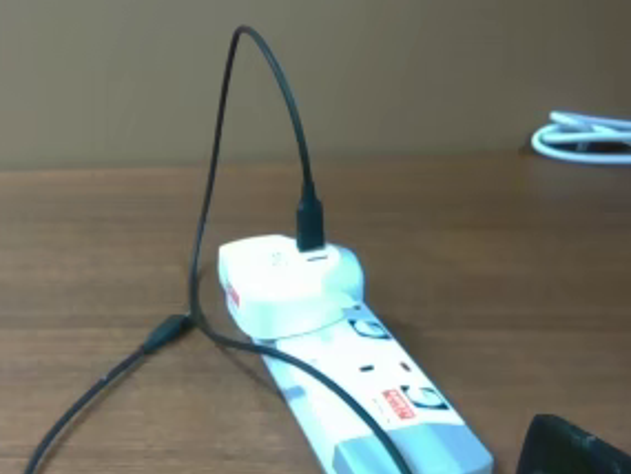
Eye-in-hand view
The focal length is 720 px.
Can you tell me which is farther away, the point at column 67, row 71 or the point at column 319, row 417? The point at column 67, row 71
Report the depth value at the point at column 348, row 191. Roughly 23.2 inches
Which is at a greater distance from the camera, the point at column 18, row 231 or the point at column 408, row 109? The point at column 408, row 109
